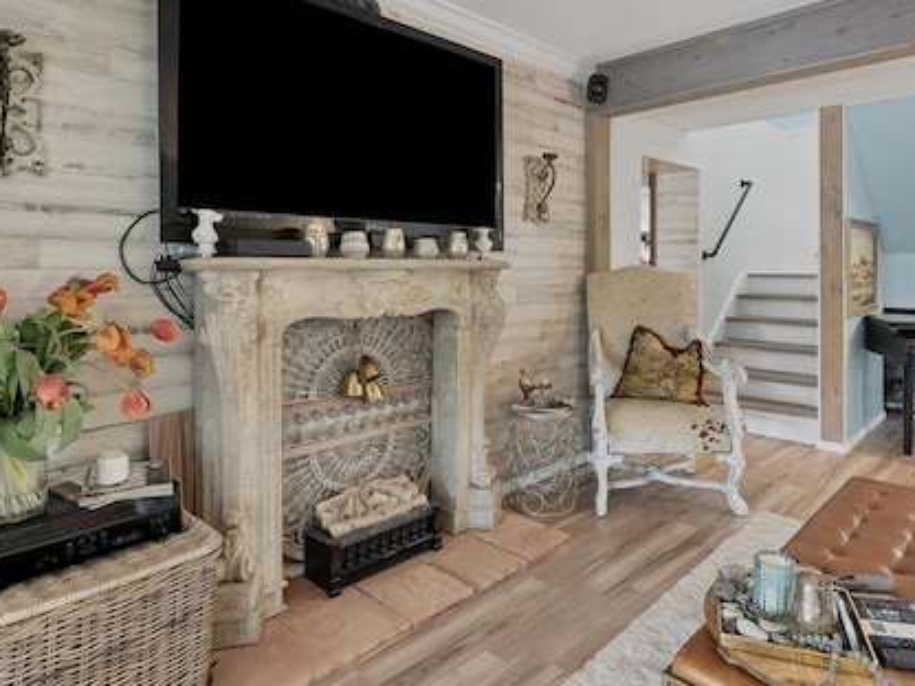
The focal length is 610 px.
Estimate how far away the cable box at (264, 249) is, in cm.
209.8
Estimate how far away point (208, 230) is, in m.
2.004
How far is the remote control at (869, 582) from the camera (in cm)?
156.2
